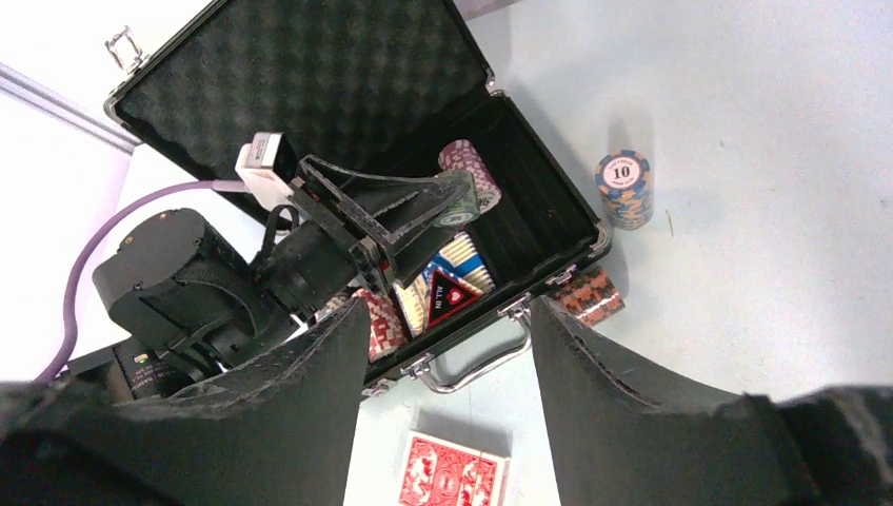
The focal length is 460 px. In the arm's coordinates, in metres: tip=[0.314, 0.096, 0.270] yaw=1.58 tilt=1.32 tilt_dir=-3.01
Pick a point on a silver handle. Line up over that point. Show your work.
Silver handle: at (474, 371)
Going straight down, the gripper lands at: (593, 389)
Offset right in the image ≈ -0.101 m
Offset up in the image ≈ 0.021 m
Image right, in the arm's axes = (cos(yaw), sin(yaw)) = (cos(1.58), sin(1.58)) = (-0.009, 1.000)
Image up, in the arm's axes = (-sin(yaw), cos(yaw)) = (-1.000, -0.009)
Move = offset right × image right + offset up × image up = -0.101 × (-0.009, 1.000) + 0.021 × (-1.000, -0.009) = (-0.020, -0.101) m
New position = tip + move = (0.314, 0.096) + (-0.020, -0.101) = (0.294, -0.005) m
Length of the move = √((-0.020)² + (-0.101)²) = 0.103 m
Lined up before the move (within 0.02 m)? 0.103 ≥ 0.02, so no
